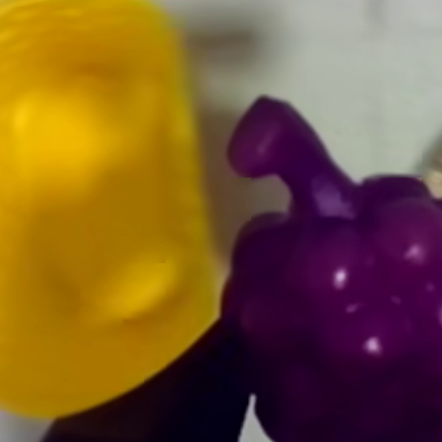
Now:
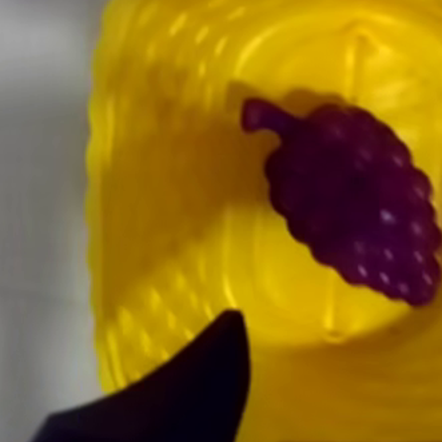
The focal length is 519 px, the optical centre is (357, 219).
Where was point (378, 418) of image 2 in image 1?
[138, 370]
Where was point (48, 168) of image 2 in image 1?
out of view
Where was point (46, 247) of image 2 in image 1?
out of view
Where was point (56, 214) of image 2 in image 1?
out of view
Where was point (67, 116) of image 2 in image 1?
out of view
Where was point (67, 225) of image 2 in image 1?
out of view
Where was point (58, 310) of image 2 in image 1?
out of view
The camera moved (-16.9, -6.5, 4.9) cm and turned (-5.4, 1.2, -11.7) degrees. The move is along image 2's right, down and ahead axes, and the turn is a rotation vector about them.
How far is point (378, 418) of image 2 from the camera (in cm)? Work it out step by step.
Same point in image 1: (138, 370)
Lens distortion: too large to triangulate
Depth ~ 25.1 cm
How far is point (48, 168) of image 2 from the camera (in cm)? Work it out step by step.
Same point in image 1: out of view, so can't triangulate
Depth ~ 27.1 cm
